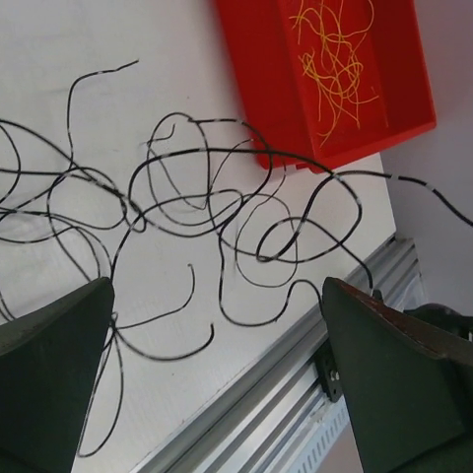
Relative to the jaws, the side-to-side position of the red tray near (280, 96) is 74mm right.
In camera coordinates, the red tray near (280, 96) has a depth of 369mm.
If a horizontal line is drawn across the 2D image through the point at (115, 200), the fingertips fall below it.
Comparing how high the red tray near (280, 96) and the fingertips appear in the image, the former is higher.
